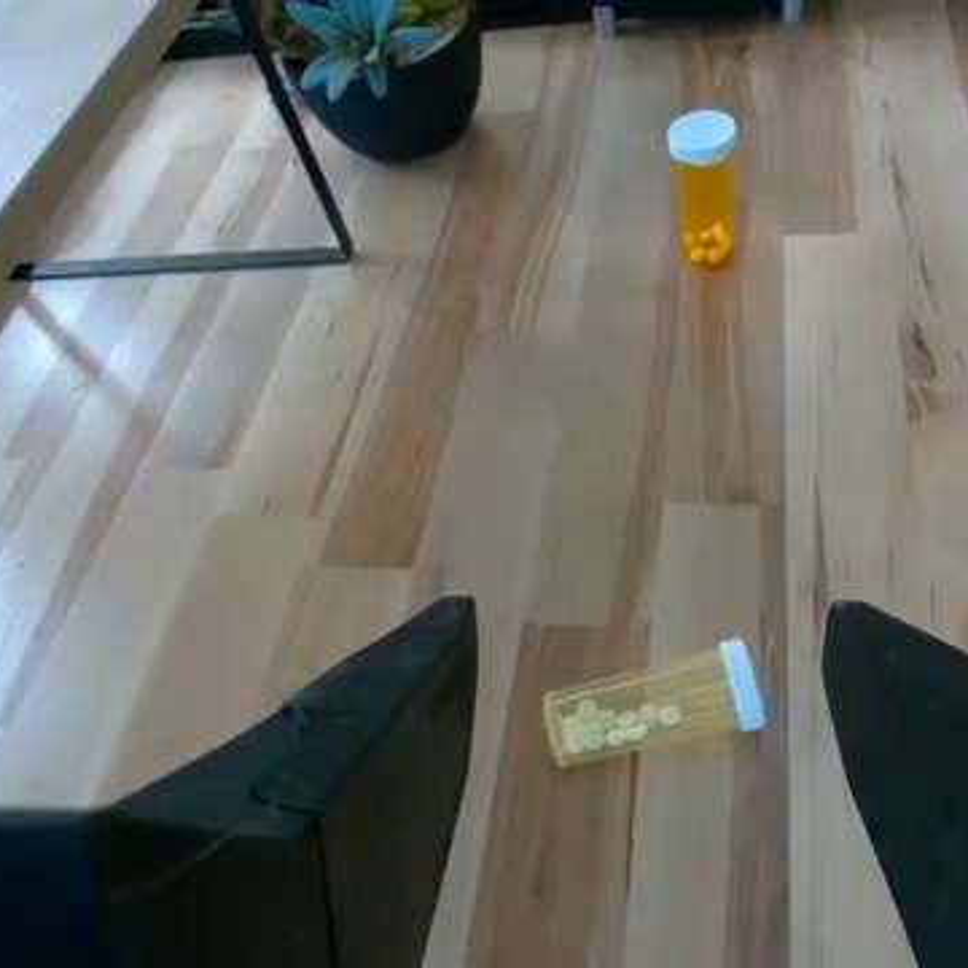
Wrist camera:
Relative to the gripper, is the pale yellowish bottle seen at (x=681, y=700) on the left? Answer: no
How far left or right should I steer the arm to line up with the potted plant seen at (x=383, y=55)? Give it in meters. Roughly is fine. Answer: 0.11 meters left, roughly.
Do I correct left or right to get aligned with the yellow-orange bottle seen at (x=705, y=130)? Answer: I'm going with right.
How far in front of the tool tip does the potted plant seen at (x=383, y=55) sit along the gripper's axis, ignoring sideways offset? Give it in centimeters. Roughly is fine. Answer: Approx. 34 centimeters.
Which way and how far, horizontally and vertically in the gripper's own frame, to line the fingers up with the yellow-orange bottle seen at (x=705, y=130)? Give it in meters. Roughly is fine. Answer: Aligning the claw with the yellow-orange bottle seen at (x=705, y=130) in the end effector's frame takes 0.03 meters right and 0.07 meters up.
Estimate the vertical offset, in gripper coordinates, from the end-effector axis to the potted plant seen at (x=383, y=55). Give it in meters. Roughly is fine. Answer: The TCP, moving up or down in the gripper's frame to center on the potted plant seen at (x=383, y=55), needs to go 0.11 meters up.
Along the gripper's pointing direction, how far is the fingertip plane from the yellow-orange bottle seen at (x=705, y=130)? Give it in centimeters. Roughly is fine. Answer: That'd be 28 centimeters.
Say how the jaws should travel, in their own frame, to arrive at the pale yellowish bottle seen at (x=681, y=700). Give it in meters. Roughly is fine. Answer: Move the gripper 0.02 meters right, 0.10 meters down and 0.14 meters forward.
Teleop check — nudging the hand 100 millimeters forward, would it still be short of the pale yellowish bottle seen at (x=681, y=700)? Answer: yes
